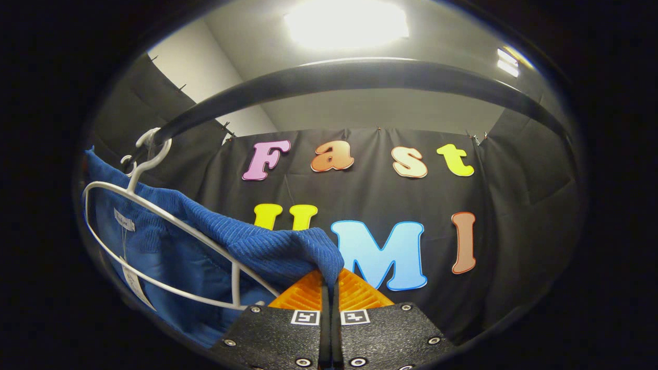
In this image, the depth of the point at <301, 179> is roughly seven hundred ninety-five millimetres.
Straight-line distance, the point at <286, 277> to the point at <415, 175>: seven hundred thirty-seven millimetres.
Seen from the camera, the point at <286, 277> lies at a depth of one hundred twenty-nine millimetres.
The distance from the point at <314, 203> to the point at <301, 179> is one hundred seventy-one millimetres.
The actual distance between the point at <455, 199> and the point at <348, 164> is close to five hundred forty-two millimetres.
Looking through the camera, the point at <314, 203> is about six hundred ninety-seven millimetres away.
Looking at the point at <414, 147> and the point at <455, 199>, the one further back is the point at <414, 147>.
